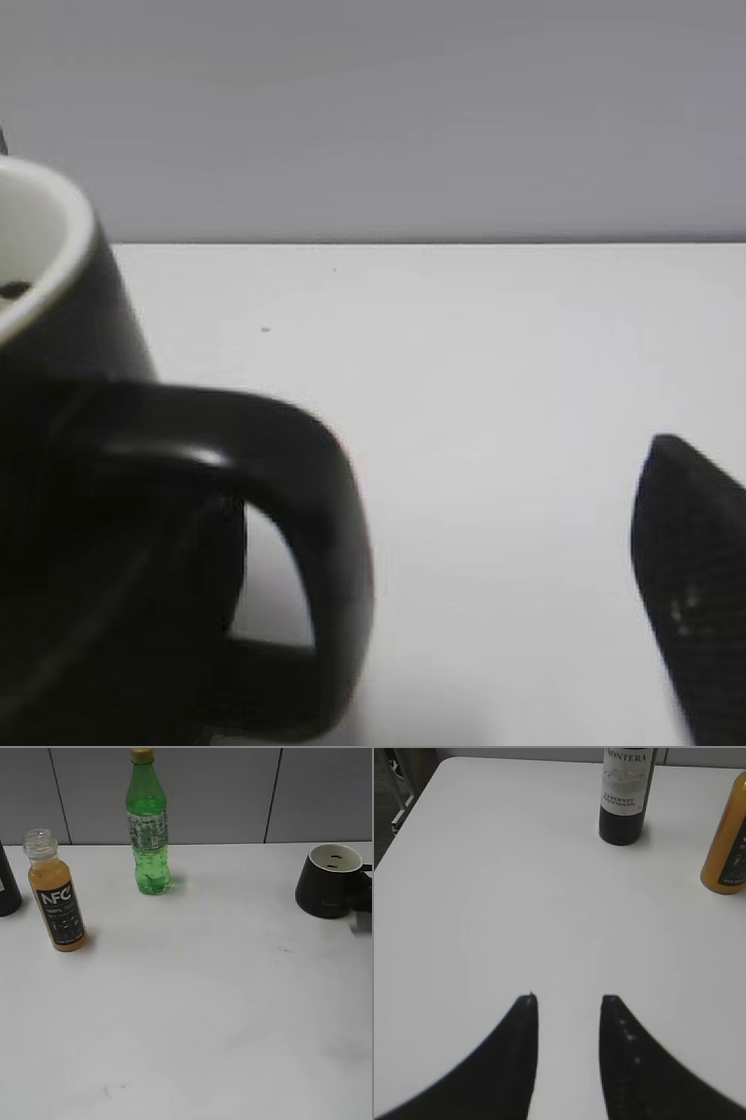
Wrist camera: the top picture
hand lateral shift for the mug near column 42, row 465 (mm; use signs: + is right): -42
